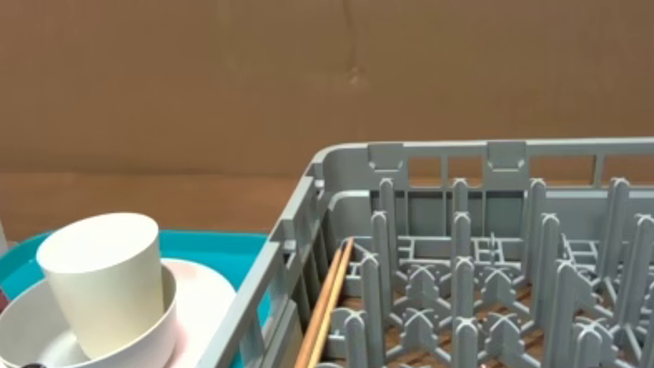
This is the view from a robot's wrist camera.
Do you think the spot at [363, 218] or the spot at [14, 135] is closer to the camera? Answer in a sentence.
The nearer one is the spot at [363, 218].

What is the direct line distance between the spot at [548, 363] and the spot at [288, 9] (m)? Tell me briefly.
~0.434 metres

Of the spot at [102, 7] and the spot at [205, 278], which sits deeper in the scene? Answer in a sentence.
That's the spot at [102, 7].

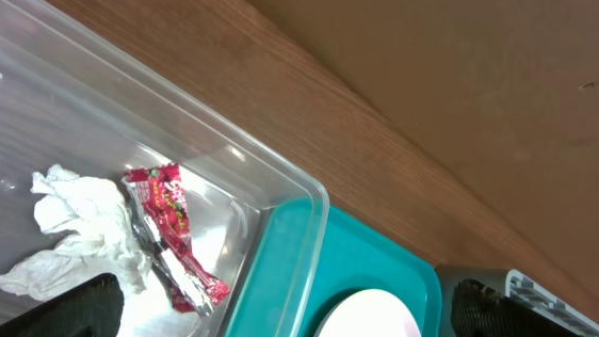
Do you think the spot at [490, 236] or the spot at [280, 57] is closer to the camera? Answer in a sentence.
The nearer one is the spot at [280, 57].

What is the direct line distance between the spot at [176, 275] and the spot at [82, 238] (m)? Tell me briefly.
~0.077 metres

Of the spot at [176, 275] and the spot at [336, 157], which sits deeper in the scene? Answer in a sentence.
That's the spot at [336, 157].

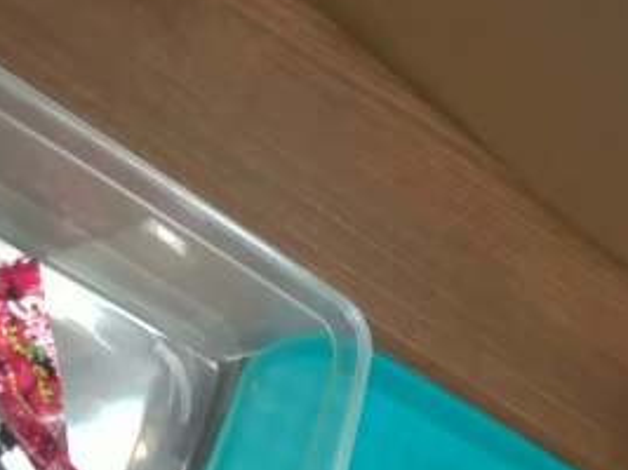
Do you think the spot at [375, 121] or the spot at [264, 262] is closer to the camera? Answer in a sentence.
The nearer one is the spot at [264, 262].

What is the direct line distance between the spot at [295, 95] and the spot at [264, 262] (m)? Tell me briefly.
~0.189 metres

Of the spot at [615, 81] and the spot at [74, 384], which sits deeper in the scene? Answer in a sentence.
That's the spot at [615, 81].

